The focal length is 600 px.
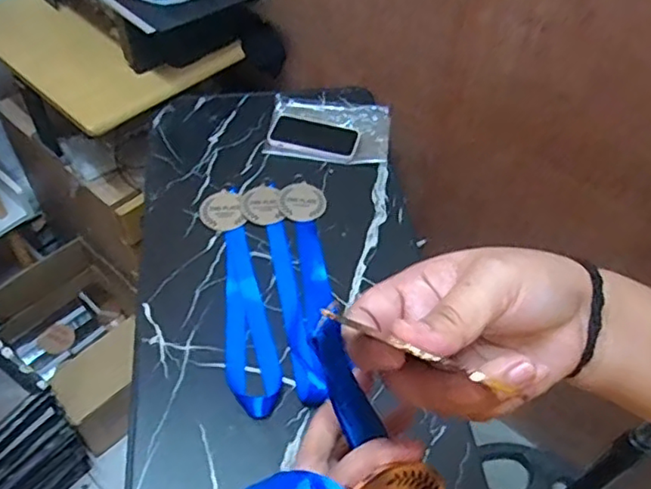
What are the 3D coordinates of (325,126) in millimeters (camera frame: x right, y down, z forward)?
(0, -206, 1054)

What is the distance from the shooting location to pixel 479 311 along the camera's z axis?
25.9 cm

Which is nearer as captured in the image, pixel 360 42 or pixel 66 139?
pixel 360 42

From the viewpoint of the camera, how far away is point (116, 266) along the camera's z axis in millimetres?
1375

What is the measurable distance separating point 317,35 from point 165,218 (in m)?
0.505

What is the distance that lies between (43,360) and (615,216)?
48.77 inches

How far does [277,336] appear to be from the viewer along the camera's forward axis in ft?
2.560

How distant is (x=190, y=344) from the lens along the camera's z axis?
0.779 m

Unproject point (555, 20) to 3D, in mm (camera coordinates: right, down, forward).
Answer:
(323, -314, 846)

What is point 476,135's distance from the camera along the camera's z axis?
1.070 m

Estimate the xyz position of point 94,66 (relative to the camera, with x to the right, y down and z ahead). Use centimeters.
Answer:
(-43.0, -33.0, 111.9)

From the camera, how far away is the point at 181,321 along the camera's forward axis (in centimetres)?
80.2

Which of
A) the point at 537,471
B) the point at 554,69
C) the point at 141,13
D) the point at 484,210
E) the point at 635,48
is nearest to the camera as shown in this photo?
the point at 635,48

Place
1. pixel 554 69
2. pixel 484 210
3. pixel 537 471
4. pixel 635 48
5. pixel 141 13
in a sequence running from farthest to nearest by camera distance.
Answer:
pixel 537 471 → pixel 484 210 → pixel 141 13 → pixel 554 69 → pixel 635 48

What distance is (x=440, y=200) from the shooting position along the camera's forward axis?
119.7cm

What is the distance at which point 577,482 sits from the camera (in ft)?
4.430

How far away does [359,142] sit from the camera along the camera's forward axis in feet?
3.384

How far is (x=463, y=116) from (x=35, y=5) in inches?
35.05

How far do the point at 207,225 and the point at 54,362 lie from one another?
2.352 ft

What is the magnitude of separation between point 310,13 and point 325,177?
38.7 cm

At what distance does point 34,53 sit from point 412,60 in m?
0.709

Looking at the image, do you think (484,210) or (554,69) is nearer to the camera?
(554,69)

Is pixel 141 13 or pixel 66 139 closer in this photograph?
pixel 141 13
